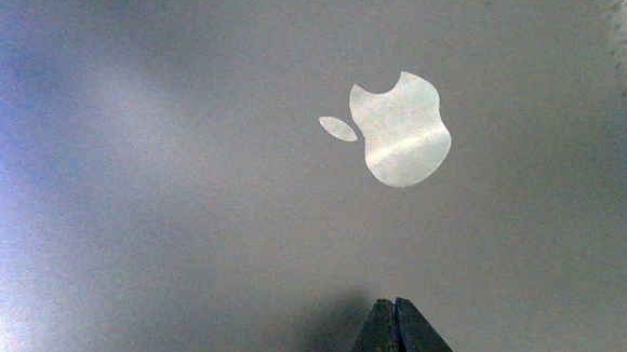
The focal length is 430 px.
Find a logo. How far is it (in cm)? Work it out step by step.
Position in the image: (400, 131)
Opposite edges: (390, 89), (417, 182)
Apparent size = sqrt((417 - 390)^2 + (182 - 89)^2) = 97 px
Real size ≈ 2.7 cm
Distance from the camera = focal length * real size / apparent size = 430 * 2.7 / 97 = 12.0 cm
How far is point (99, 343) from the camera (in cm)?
8.4
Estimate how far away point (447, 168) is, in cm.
12.7
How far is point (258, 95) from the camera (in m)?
0.103
